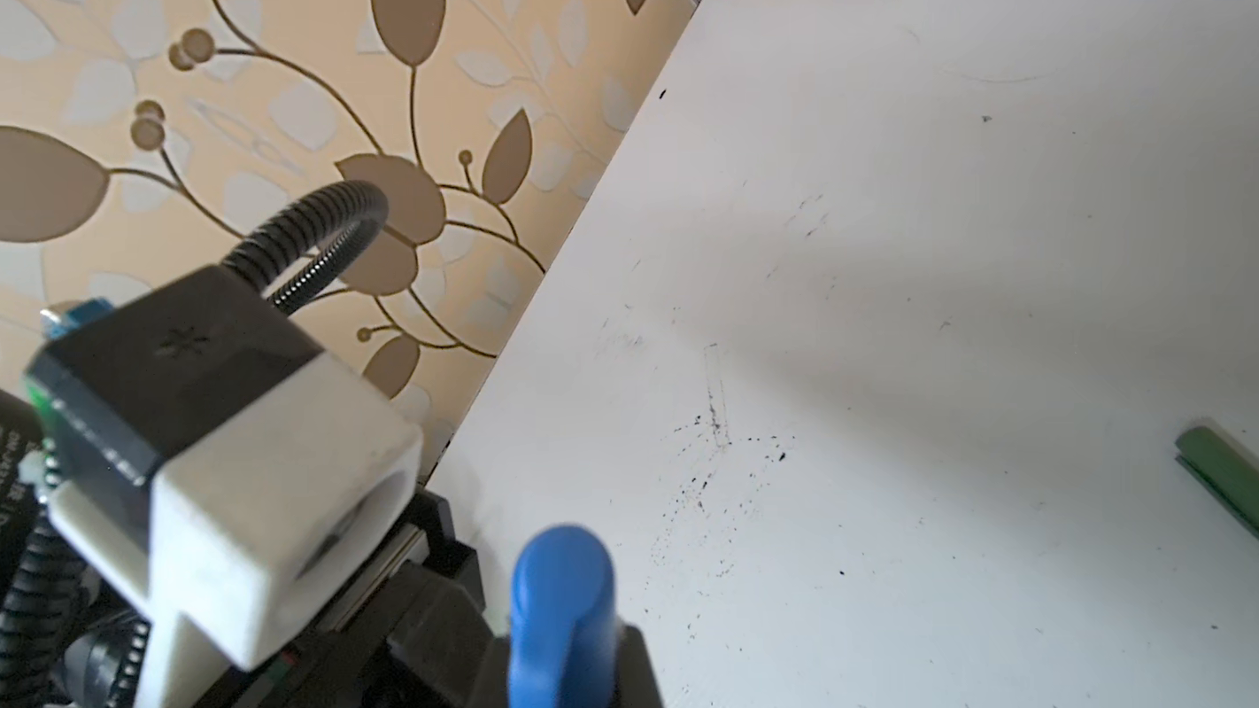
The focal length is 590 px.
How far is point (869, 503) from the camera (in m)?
0.35
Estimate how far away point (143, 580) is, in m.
0.09
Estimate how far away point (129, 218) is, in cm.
57.3
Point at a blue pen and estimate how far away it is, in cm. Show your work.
Position in the image: (562, 671)
Edges: (507, 698), (610, 703)
Size in the image = sqrt((610 - 507)^2 + (703 - 698)^2) = 103 px
True size ≈ 1.3 cm
Distance from the camera = focal length * true size / size in the image = 590 * 1.3 / 103 = 7.4 cm
